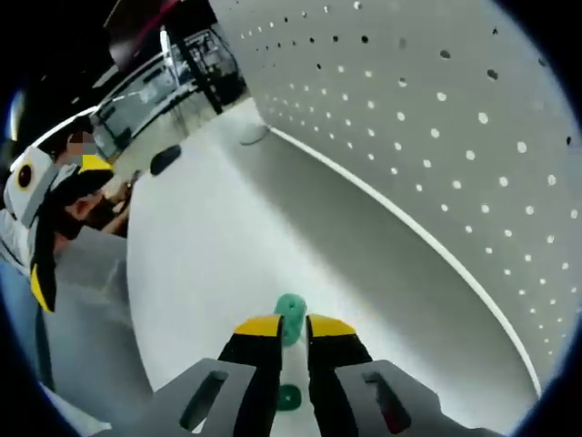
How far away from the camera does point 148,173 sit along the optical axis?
0.408 metres

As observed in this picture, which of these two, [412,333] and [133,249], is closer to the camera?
[412,333]

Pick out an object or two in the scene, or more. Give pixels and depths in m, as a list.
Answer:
- pegboard [436, 137]: 0.083 m
- hook [291, 314]: 0.144 m

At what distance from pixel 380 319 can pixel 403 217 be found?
0.097 meters

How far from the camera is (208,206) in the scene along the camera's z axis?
0.820 feet

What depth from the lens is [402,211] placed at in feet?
0.542

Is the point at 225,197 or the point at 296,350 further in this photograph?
the point at 225,197

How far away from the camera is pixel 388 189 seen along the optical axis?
0.162m

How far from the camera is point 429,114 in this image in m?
0.077

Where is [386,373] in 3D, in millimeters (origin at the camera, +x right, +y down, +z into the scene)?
(32, 51, 46)

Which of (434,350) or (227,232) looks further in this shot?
(227,232)

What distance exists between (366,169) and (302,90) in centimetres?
10.5

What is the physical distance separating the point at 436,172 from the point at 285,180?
0.565 feet

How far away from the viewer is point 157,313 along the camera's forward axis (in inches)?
7.09

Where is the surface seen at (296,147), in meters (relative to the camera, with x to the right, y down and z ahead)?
(0.003, -0.112, 0.266)

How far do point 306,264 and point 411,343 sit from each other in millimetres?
118

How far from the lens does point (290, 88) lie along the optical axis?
0.174 metres

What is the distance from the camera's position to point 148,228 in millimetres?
270
